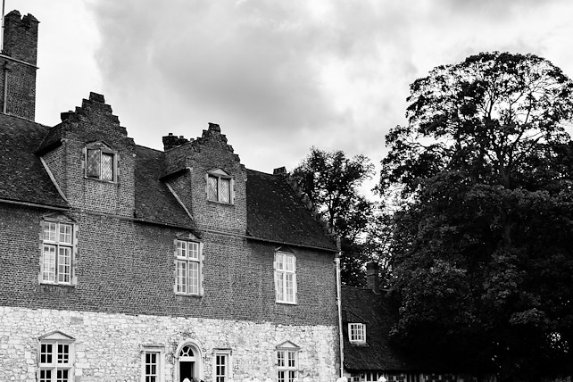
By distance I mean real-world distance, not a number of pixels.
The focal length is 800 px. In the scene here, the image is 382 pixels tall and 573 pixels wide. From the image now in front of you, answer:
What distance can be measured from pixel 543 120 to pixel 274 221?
17.0 meters

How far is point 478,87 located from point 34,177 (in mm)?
25851

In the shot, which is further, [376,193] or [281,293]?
[376,193]

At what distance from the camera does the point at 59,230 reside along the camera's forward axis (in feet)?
91.4

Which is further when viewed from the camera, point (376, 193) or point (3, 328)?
point (376, 193)

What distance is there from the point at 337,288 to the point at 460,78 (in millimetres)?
14972

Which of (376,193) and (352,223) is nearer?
(376,193)

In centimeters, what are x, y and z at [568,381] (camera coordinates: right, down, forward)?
(2197, 1484, 6271)

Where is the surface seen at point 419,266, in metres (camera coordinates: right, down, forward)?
(6.91, 3.92, 41.66)

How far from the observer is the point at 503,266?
4002 centimetres

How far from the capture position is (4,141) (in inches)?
1142

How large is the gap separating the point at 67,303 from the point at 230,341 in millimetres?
7634

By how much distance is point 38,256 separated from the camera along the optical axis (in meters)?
27.0

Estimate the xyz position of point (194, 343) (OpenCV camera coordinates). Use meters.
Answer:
(-3.61, 5.95, 30.96)

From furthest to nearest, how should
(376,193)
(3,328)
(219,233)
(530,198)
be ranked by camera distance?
(376,193)
(530,198)
(219,233)
(3,328)

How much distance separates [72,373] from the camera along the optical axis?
27.0 metres

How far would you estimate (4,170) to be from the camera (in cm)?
2739

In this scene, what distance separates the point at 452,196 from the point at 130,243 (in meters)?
19.4

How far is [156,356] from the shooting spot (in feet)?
97.8

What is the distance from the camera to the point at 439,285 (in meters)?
39.6

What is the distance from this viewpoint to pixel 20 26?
43.9m

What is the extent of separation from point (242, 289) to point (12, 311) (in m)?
10.4

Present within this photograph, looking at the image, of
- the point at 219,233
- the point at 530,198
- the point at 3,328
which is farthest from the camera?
the point at 530,198
